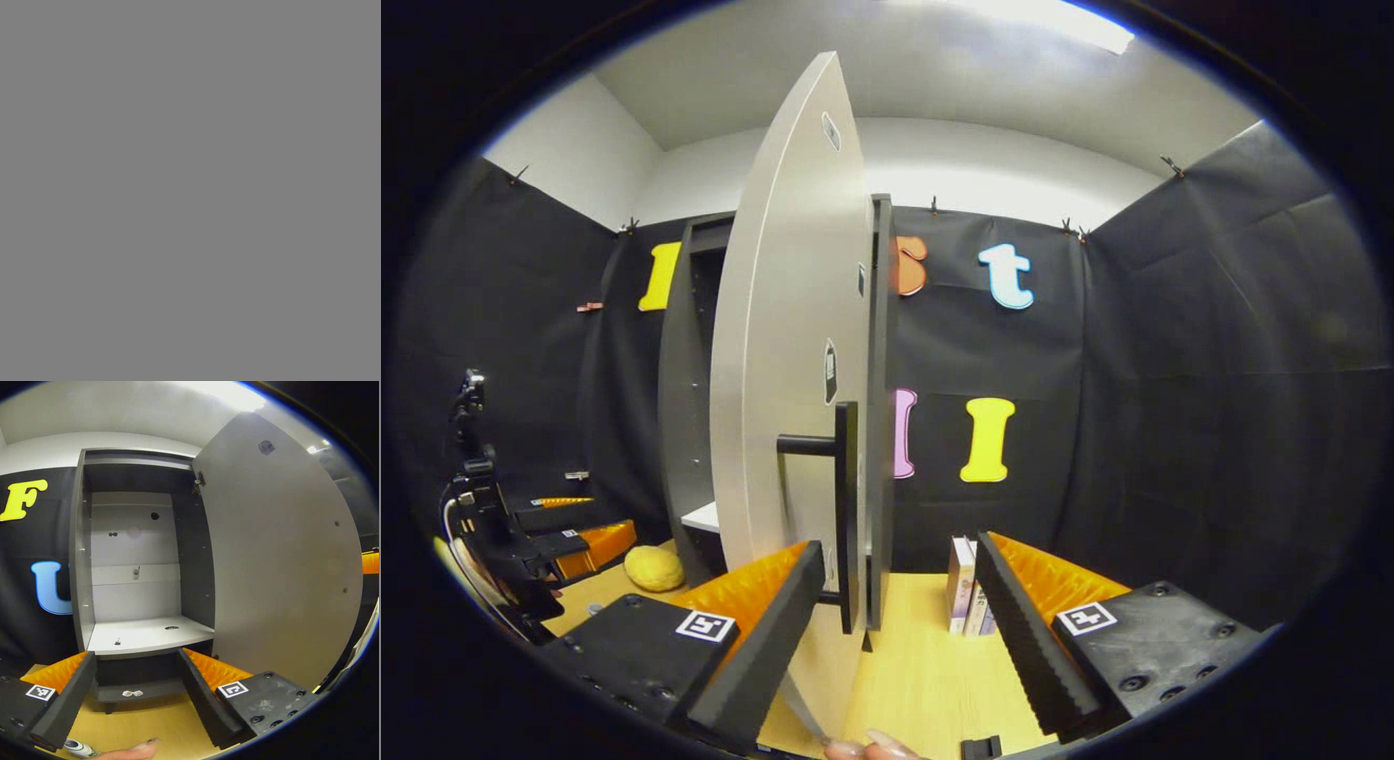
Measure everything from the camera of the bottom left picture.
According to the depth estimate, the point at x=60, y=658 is 580 mm from the camera.
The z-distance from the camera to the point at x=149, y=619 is 646 mm.
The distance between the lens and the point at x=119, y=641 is 392 mm.
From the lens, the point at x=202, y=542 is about 538 mm away.
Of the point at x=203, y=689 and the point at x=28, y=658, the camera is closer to the point at x=203, y=689.
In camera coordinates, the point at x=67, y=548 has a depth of 663 mm.
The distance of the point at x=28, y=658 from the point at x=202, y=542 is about 1100 mm.
